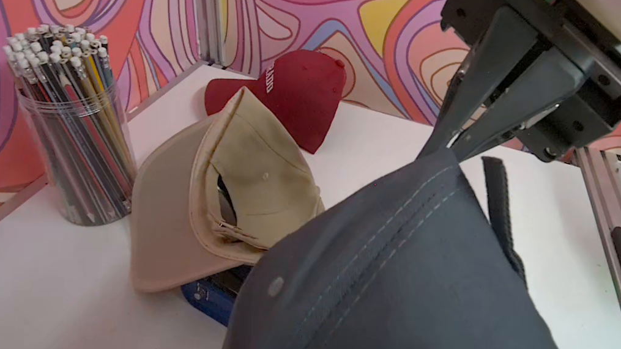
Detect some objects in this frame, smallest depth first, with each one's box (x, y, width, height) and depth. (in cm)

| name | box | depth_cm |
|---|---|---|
| blue object | [180, 279, 54, 47] | 39.8 |
| clear pencil cup | [17, 85, 119, 141] | 41.4 |
| beige cap | [130, 88, 194, 204] | 47.8 |
| red cap | [204, 50, 142, 103] | 61.2 |

